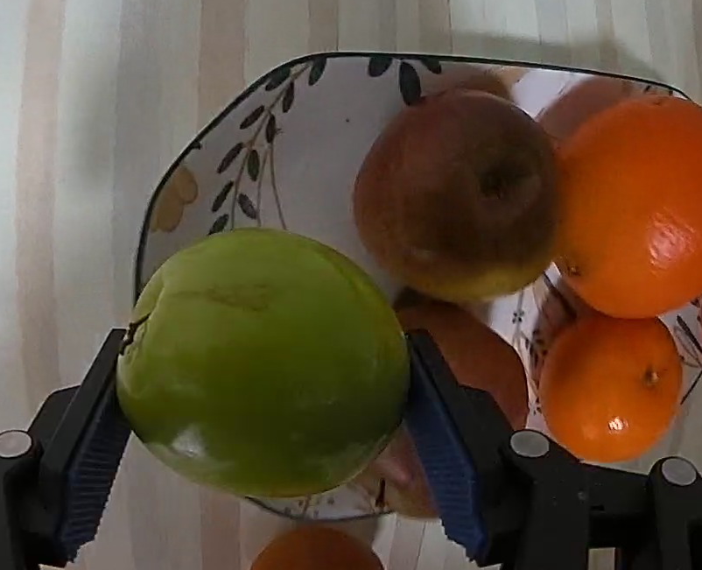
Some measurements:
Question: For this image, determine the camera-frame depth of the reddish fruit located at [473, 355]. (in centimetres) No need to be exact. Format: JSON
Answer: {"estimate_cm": 15}

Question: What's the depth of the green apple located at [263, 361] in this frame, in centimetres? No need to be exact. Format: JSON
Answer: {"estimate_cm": 8}

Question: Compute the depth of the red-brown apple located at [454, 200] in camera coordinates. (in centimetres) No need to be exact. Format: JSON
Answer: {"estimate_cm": 13}

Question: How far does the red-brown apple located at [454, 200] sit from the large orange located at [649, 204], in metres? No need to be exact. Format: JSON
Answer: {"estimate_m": 0.07}

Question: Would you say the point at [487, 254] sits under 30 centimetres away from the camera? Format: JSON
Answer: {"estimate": true}

